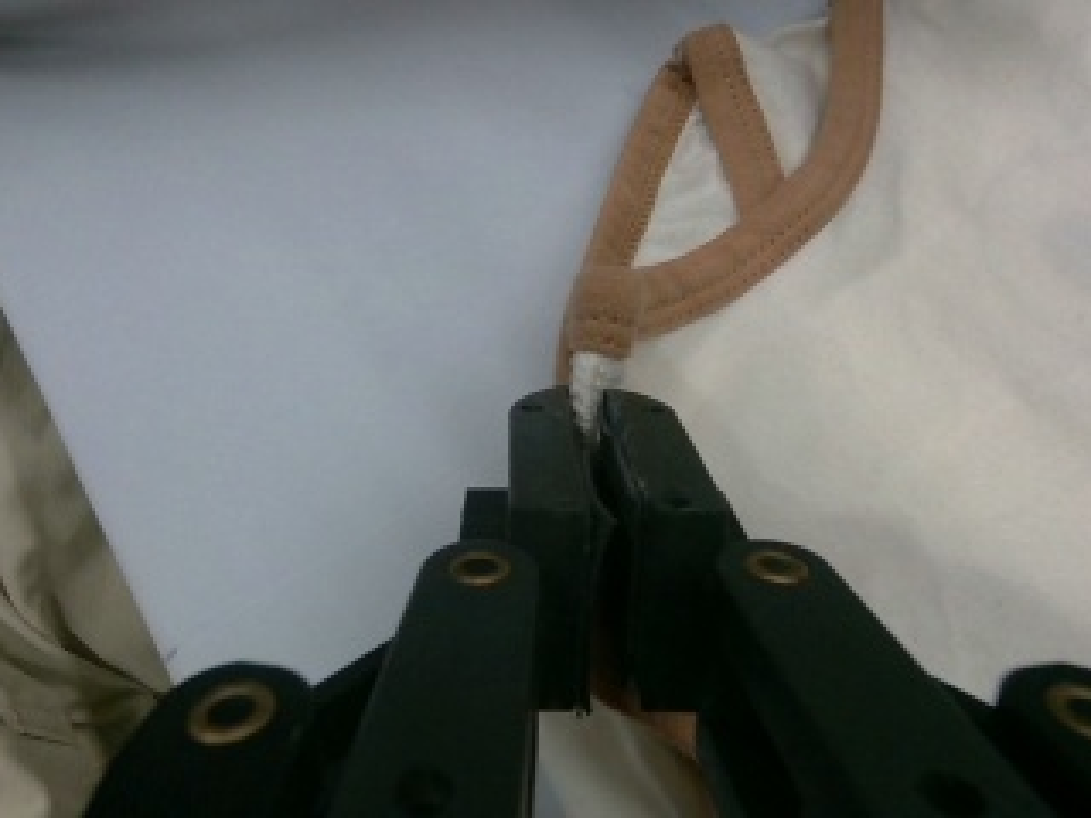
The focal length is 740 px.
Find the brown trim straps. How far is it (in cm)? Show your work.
Pixel: (755, 219)
Endpoints: (621, 153), (819, 227)
Size in pixels = √((819 - 621)² + (227 - 153)²) = 211 px
Physical size ≈ 4.5 cm
Depth = focal length × physical size / size in pixels = 740 × 4.5 / 211 = 15.8 cm
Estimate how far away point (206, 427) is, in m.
0.137
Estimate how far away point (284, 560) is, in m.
0.126
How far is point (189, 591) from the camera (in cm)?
12.3
